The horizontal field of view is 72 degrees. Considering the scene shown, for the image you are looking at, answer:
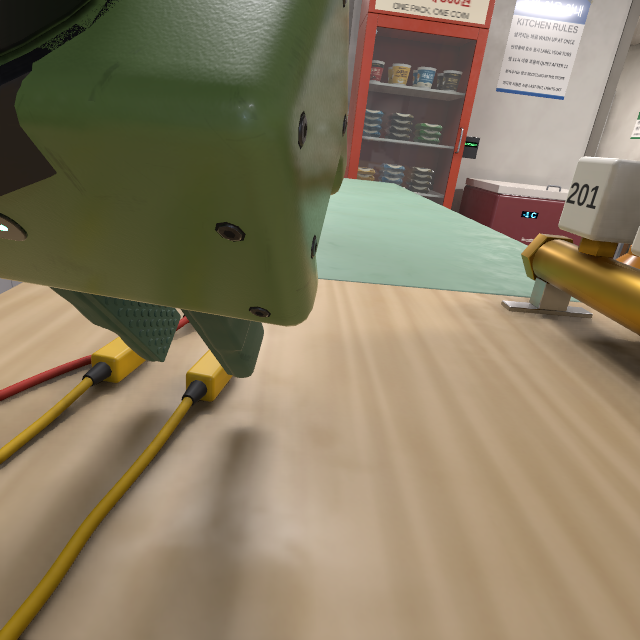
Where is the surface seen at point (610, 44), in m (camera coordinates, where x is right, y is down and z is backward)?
(1.666, -1.580, -2.515)

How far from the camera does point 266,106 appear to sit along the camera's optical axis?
0.148 ft

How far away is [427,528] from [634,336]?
10.96 inches

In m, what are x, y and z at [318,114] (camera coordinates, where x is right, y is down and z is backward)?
(0.000, -0.029, -0.062)

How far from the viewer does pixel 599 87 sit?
259.8 centimetres

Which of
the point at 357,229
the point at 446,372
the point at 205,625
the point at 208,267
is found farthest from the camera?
the point at 357,229

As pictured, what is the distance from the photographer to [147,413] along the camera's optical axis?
177mm

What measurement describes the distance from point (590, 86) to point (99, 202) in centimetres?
330.8

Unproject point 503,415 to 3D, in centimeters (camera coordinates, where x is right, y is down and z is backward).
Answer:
(8.5, 4.4, -20.4)

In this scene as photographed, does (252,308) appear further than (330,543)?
No

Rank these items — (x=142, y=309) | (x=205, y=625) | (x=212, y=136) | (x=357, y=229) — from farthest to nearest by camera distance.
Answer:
(x=357, y=229), (x=142, y=309), (x=205, y=625), (x=212, y=136)

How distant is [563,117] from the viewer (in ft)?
8.70

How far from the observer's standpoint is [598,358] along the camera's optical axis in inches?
10.97

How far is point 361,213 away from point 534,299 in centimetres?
45.8

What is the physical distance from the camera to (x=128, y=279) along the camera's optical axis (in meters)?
0.08

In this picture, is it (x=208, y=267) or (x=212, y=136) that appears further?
(x=208, y=267)

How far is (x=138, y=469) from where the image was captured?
143 mm

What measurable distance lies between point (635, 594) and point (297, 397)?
132mm

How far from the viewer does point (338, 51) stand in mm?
69

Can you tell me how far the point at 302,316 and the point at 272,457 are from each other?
92 mm

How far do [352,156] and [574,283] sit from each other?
2.20 metres

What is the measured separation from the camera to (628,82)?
4.84 m

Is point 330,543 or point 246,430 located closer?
point 330,543
